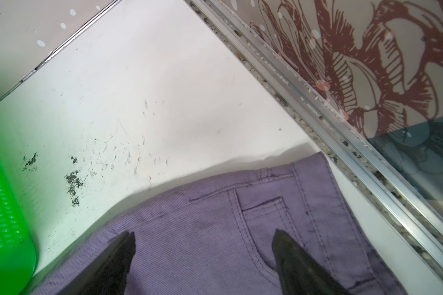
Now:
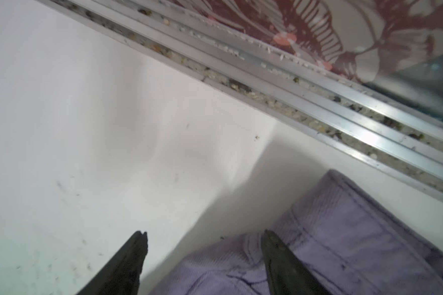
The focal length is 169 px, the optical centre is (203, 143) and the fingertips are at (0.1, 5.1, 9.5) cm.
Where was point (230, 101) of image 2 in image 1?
[273, 102]
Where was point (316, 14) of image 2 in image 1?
[345, 74]
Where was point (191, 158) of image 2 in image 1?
[234, 124]
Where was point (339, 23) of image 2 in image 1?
[356, 85]
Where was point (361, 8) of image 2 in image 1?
[369, 79]
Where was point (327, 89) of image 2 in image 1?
[341, 133]
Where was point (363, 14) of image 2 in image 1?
[370, 83]
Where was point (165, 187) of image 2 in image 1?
[209, 133]
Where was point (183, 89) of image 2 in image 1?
[247, 82]
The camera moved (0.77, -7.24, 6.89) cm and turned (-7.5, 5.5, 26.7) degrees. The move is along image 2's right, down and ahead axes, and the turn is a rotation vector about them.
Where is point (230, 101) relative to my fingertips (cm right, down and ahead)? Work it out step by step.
Same point in image 1: (273, 102)
Lens distortion: small
Corrected for the turn = (273, 102) rotated by (7.5, -5.5, -26.7) degrees = (227, 55)
Disparity in y = 55 - 101 = -46 px
Pixels from centre = 55 - 143 = -88 px
Depth = (focal length * move down - pixels from centre * move ahead) / disparity = (169 * (-7.24) - (-88) * 6.89) / (-46) = (-1223.56 - (-606.32)) / (-46) = -617.24 / (-46) = 13.4 cm
Right of the camera: about 2.2 cm
Down from the camera: about -3.1 cm
From the fingertips = (right, down, depth) - fingertips = (2.2, -3.1, 13.4) - (0.1, 5.1, 9.5) = (2.1, -8.2, 3.9) cm
Between the fingers? no
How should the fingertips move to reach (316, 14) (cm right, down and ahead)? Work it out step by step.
Same point in image 1: (345, 74)
Lens distortion: small
Corrected for the turn = (345, 74) rotated by (7.5, -5.5, -26.7) degrees = (280, -3)
Disparity in x = 280 - 316 = -36 px
Pixels from centre = 280 - 203 = 77 px
Depth = (focal length * move right - pixels from centre * move ahead) / disparity = (169 * 0.77 - 77 * 6.89) / (-36) = (130.13 - 530.53) / (-36) = -400.4 / (-36) = 11.1 cm
Right of the camera: about 7.4 cm
Down from the camera: about -8.0 cm
From the fingertips = (right, down, depth) - fingertips = (7.4, -8.0, 11.1) - (0.1, 5.1, 9.5) = (7.3, -13.1, 1.6) cm
Between the fingers? no
